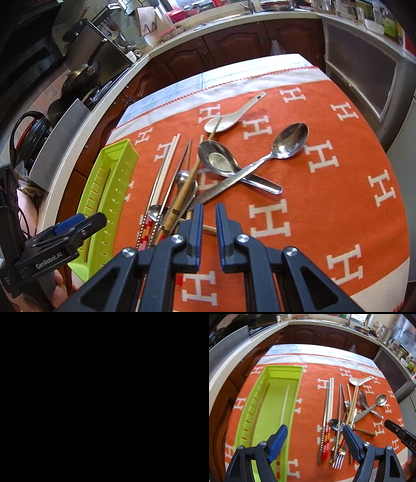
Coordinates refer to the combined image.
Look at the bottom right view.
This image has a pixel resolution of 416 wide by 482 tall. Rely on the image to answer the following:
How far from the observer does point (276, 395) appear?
0.225 meters

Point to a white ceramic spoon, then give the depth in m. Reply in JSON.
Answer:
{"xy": [361, 380], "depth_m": 0.287}

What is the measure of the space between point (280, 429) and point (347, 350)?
1079mm

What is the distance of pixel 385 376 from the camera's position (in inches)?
26.02

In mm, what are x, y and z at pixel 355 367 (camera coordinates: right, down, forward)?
(196, -144, 350)

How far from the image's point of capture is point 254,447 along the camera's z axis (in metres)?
0.064

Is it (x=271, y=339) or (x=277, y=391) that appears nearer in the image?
(x=277, y=391)

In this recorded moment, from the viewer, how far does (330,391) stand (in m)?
0.246

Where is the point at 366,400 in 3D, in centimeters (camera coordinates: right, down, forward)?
(16.8, 0.5, 23.5)

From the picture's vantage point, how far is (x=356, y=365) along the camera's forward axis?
361 millimetres

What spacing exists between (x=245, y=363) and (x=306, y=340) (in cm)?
74.6

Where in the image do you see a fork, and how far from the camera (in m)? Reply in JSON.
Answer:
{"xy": [339, 459], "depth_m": 0.146}

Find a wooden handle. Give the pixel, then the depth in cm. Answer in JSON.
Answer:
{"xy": [364, 431], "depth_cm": 18.2}

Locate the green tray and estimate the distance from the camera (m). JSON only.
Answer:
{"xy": [279, 392], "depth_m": 0.231}

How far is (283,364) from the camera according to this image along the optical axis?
30.4 cm

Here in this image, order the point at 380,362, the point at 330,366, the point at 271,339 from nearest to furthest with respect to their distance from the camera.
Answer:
the point at 330,366 < the point at 271,339 < the point at 380,362

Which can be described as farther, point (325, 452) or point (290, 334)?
point (290, 334)

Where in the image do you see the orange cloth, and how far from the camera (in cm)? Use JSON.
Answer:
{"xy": [308, 409], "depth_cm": 21.3}

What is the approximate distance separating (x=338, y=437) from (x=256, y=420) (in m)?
0.199

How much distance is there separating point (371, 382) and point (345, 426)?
0.318m

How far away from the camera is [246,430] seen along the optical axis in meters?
0.145

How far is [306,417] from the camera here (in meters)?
0.201
